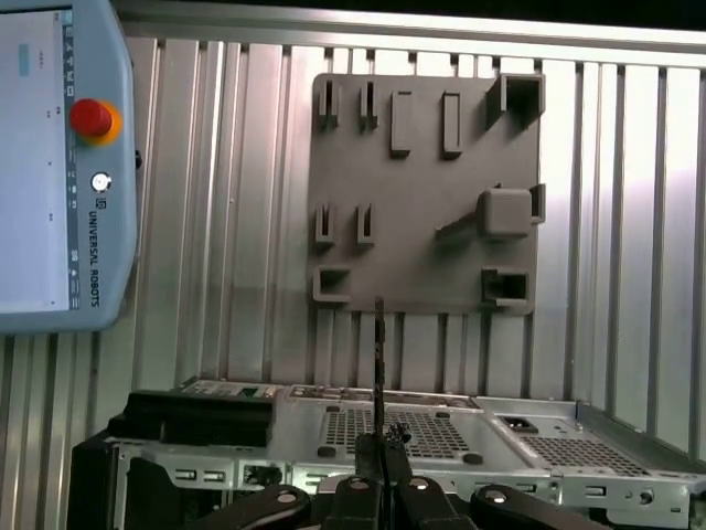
| the grey holder plate width across (metres) | 0.20 |
| the grey holder plate z-depth (metres) | 0.40 |
